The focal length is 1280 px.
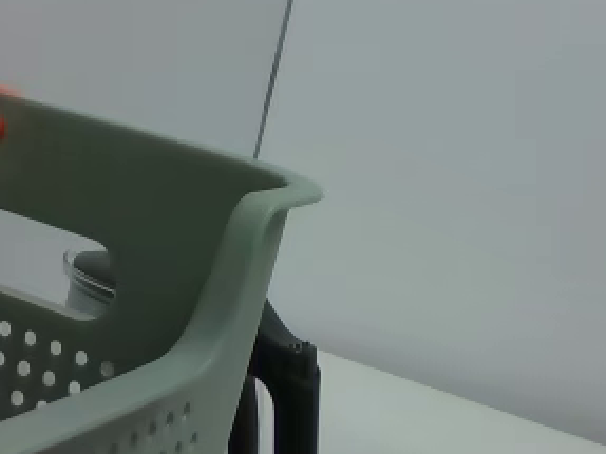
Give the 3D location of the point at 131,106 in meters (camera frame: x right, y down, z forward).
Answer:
(-0.103, -0.072, 0.768)

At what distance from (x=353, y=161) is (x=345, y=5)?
11.0cm

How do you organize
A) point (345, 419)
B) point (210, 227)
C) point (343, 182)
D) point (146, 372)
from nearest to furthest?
point (146, 372), point (210, 227), point (345, 419), point (343, 182)

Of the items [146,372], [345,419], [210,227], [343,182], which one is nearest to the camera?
[146,372]

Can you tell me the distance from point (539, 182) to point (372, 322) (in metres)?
0.156

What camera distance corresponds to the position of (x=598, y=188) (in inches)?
34.34

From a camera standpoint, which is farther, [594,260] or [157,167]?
[594,260]

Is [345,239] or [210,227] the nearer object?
[210,227]

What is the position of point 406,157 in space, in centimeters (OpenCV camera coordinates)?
(7.3, -4.9, 91.2)

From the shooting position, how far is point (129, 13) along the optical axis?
29.12 inches

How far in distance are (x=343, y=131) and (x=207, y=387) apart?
62.5 cm

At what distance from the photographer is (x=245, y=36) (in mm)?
879

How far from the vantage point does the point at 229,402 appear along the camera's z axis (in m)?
0.338

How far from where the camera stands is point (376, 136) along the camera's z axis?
91.7cm

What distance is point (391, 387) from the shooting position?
35.10 inches

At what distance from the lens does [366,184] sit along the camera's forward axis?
92.4 centimetres

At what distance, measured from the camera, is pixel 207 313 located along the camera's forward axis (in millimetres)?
293

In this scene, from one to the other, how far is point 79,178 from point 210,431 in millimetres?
105

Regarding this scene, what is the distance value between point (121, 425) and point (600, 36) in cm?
66.1

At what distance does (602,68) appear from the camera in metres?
0.862

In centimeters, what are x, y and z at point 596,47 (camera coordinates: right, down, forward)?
(19.2, -11.8, 86.2)

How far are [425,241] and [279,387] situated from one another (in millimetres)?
424

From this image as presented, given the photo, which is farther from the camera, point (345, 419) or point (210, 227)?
point (345, 419)
